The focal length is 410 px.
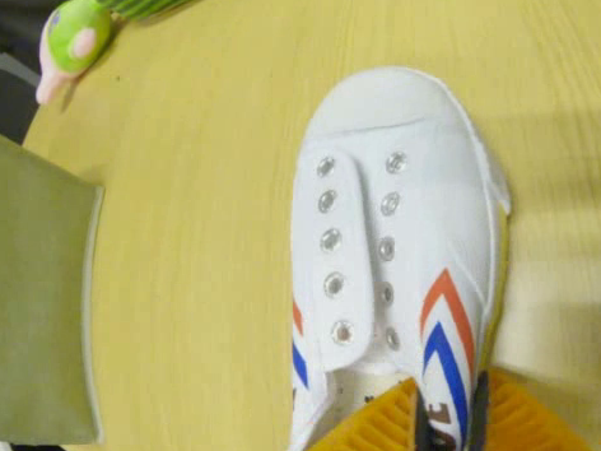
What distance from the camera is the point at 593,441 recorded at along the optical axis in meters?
0.115

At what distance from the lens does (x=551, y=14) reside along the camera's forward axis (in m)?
0.190

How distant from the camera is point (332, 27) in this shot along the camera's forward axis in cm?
28.4

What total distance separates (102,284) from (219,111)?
0.638 feet

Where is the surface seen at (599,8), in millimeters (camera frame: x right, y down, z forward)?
(175, -165, 174)

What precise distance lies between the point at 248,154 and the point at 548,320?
0.212 metres

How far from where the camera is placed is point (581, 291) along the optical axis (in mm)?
140

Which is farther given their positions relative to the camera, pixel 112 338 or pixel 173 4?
pixel 173 4

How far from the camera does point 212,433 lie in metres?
0.220

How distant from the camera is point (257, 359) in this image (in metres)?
0.217

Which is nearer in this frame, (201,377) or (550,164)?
(550,164)

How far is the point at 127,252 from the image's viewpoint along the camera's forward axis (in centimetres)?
31.7

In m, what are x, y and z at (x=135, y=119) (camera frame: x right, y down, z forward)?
(-0.183, -0.120, 0.394)

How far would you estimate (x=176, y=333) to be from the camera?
0.845 ft

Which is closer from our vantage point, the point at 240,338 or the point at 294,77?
the point at 240,338

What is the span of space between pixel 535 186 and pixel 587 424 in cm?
12.9

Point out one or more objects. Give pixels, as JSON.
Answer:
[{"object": "olive-green storage box", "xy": [4, 300]}, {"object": "white shoe", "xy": [392, 237]}]

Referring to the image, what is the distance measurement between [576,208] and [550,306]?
0.053 m
